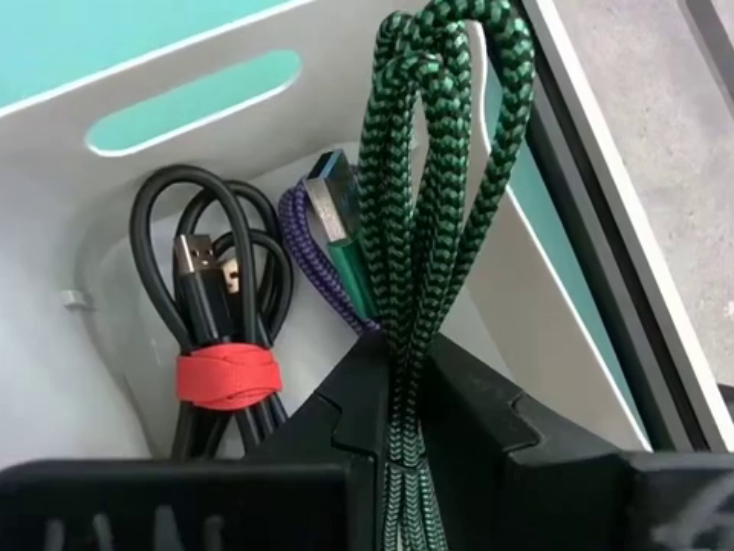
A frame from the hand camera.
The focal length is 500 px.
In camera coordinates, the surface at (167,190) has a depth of 16.3 cm.
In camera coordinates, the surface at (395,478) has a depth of 9.8 cm.
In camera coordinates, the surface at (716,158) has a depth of 110.1 cm.
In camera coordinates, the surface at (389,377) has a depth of 9.0 cm.
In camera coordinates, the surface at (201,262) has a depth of 15.1 cm.
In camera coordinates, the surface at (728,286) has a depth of 106.6 cm.
